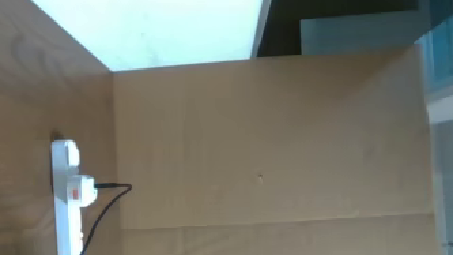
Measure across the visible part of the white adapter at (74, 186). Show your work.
True size ≈ 18.7 cm
Endpoints: (71, 141), (79, 252)
Apparent size = √((79 − 71)² + (252 − 141)²) = 111 px
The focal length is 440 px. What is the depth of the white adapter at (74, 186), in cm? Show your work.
Depth = focal length × true size / apparent size = 440 × 18.7 / 111 = 74.1 cm
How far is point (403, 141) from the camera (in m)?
1.065
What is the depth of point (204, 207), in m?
1.132
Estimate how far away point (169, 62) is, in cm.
111.0
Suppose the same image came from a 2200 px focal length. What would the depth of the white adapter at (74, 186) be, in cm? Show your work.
Depth = focal length × true size / apparent size = 2200 × 18.7 / 111 = 370.6 cm
